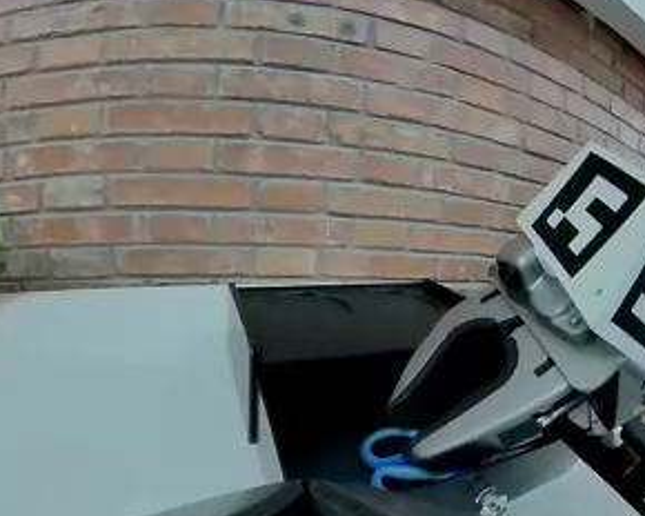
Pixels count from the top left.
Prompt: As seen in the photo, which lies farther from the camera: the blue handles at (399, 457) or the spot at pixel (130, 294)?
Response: the spot at pixel (130, 294)

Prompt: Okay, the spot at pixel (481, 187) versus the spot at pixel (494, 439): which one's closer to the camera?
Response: the spot at pixel (494, 439)

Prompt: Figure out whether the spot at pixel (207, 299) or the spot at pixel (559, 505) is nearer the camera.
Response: the spot at pixel (559, 505)

